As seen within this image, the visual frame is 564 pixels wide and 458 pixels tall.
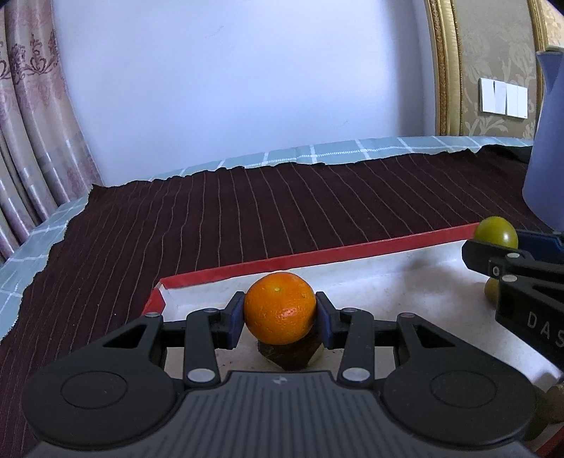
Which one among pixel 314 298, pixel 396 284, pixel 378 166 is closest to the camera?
pixel 314 298

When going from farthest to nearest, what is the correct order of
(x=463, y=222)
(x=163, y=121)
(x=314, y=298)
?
(x=163, y=121) → (x=463, y=222) → (x=314, y=298)

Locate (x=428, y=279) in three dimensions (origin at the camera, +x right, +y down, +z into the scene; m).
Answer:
(0.121, 0.037, 0.188)

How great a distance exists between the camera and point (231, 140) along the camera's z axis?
2.470 feet

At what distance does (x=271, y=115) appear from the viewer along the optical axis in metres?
0.691

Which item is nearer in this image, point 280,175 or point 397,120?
point 280,175

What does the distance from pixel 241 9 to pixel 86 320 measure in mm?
752

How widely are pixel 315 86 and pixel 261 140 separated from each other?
226 millimetres

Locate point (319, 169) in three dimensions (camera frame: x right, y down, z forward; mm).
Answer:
(59, -98, 387)

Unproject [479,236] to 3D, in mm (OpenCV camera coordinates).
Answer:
(122, 1, 127)

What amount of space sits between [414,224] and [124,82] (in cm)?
91.5

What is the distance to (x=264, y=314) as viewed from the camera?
0.125 m

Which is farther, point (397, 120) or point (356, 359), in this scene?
point (397, 120)

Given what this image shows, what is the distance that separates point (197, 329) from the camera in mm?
86

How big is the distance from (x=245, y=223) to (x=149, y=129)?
690mm

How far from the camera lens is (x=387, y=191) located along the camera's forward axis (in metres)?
0.309

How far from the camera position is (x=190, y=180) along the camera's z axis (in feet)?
1.458

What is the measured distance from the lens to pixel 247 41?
1.845 ft

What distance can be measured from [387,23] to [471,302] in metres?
0.680

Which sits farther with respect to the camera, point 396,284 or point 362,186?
point 362,186

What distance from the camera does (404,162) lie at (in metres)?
0.361

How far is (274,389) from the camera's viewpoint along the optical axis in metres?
0.055

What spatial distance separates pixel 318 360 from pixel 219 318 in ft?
0.284
